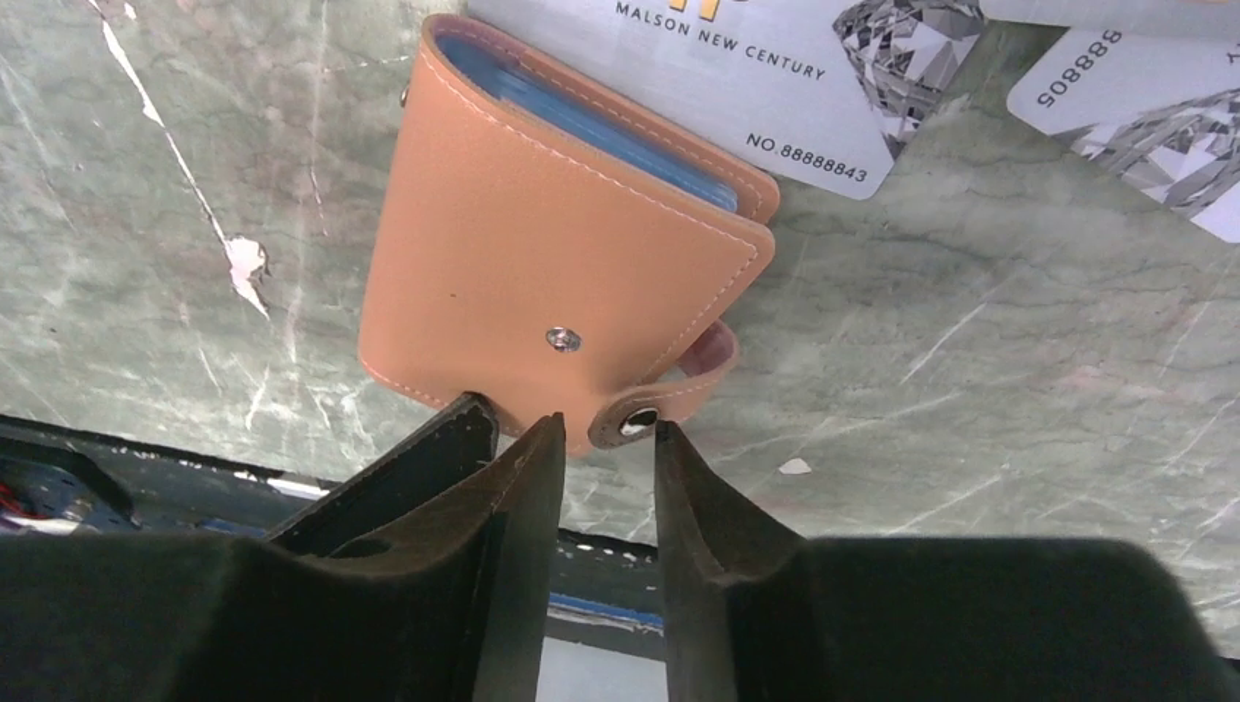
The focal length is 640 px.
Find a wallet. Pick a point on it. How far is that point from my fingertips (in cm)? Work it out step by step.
Where the fingertips would meet: pixel (606, 428), depth ≈ 14.9 cm
Wallet: pixel (575, 242), depth ≈ 12.5 cm
Ahead = object depth − fingertip depth = 12.5 − 14.9 = -2.4 cm
Right of the fingertips ≈ -0.5 cm
Down from the fingertips ≈ -4.0 cm
Distance = √(ahead² + right² + down²) = √((-2.4)² + (-0.5)² + (-4.0)²) = 4.7 cm
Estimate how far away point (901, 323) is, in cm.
15.2
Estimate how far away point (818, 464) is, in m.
0.199
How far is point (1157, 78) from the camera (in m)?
0.096
